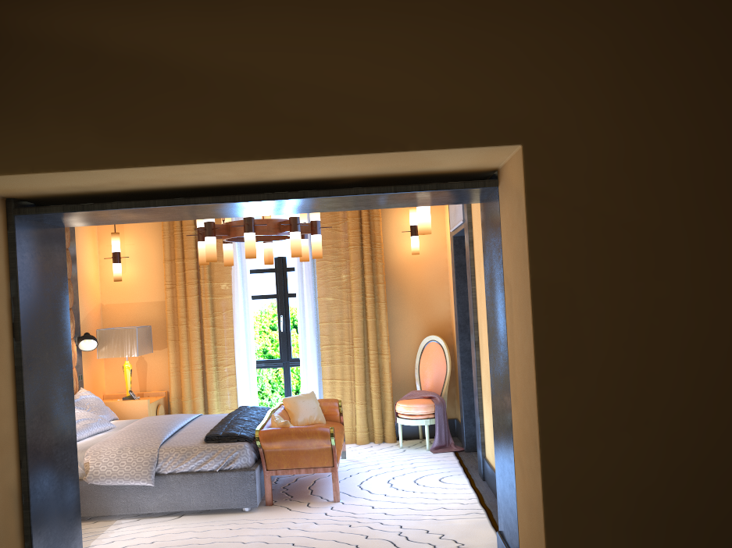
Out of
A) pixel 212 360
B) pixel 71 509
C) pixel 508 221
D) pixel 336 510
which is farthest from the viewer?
pixel 212 360

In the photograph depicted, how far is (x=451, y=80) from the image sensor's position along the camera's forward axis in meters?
2.95

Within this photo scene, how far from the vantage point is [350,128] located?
2.94 m

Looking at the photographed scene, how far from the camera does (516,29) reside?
295 cm

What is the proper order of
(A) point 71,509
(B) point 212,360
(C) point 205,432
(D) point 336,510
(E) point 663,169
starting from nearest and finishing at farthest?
(E) point 663,169, (A) point 71,509, (D) point 336,510, (C) point 205,432, (B) point 212,360

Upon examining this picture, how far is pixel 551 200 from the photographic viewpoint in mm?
2929

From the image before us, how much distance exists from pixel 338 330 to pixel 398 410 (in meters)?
1.11

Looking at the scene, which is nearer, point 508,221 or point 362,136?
point 362,136

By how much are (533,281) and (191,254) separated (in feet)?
17.4

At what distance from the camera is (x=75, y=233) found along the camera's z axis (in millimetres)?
7184

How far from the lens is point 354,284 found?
7.50m

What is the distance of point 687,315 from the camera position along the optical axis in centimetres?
291

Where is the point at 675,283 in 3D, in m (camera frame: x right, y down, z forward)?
(1.30, 0.04, 2.91)

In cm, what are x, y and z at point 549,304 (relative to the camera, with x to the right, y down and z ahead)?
(77, 13, 291)

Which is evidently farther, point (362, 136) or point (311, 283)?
point (311, 283)

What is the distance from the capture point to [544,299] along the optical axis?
9.56ft

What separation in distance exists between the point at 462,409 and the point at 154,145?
477cm

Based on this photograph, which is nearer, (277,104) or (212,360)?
(277,104)

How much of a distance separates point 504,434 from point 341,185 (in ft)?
5.21

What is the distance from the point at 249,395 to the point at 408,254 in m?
2.36

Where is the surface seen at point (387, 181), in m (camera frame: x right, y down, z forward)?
(0.11, -0.49, 3.66)

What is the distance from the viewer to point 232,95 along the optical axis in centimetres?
295

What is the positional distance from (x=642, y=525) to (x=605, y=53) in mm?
1992
